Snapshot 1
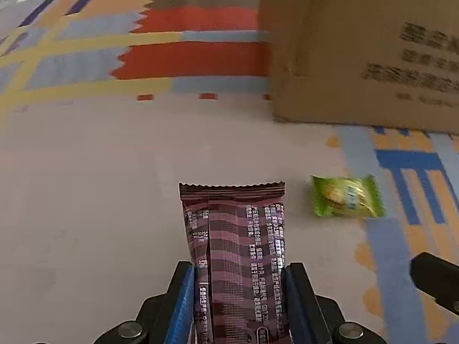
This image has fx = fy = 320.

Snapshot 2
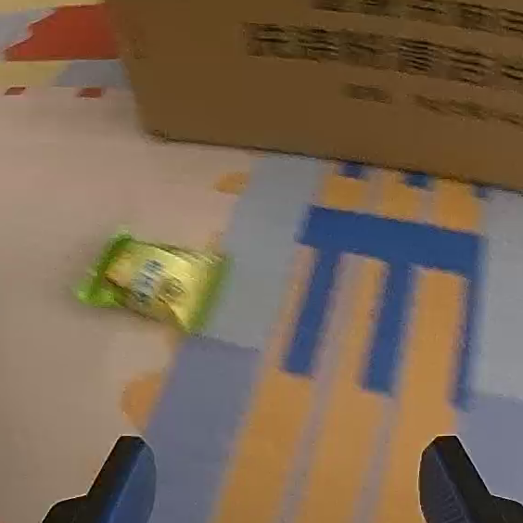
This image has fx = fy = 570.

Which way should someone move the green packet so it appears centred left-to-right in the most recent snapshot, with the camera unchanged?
right
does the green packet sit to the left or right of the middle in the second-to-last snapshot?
right
